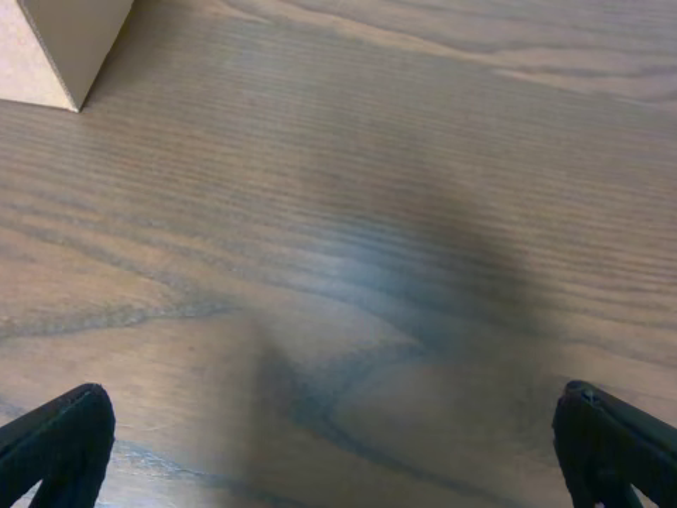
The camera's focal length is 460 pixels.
Query: Guess how far the surface at (x=134, y=129) is from the lens. In inches, please. Number only.
Result: 8.8
Query: Need depth of the surface at (x=487, y=374) from the camera. In inches, please. Number only.
Result: 7.5
Query: The surface at (x=402, y=59) — depth in inches? Number only.
Result: 10.7
Query: What is the distance between the camera and the surface at (x=452, y=455) in inches? Number only.
Result: 6.9
Query: Work out how far the surface at (x=232, y=51) is from the camera's viewpoint. In inches, please. Number only.
Result: 10.1
Query: If I'm looking through this camera, how far away is the surface at (x=670, y=347) in inches? Number only.
Result: 8.1
Query: How far are the surface at (x=487, y=374) and the surface at (x=134, y=129) from each other in inches? Number only.
Result: 7.9
